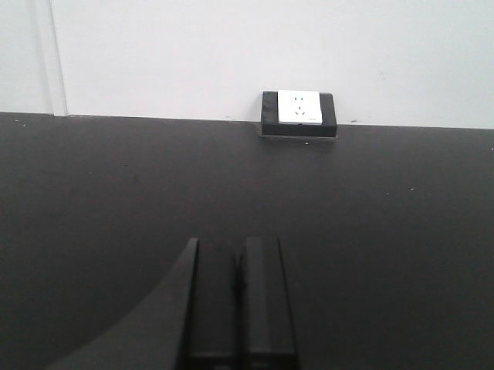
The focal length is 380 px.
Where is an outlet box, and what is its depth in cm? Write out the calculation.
Location: (299, 107)
Edge pixels: (278, 107), (320, 107)
Size in the image = 320 − 278 = 42 px
Actual size ≈ 8.5 cm
Depth = focal length × actual size ÷ size in the image = 380 × 8.5 ÷ 42 = 76.9 cm
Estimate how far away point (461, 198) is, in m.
0.53
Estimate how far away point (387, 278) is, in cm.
37.7
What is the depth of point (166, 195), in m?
0.52
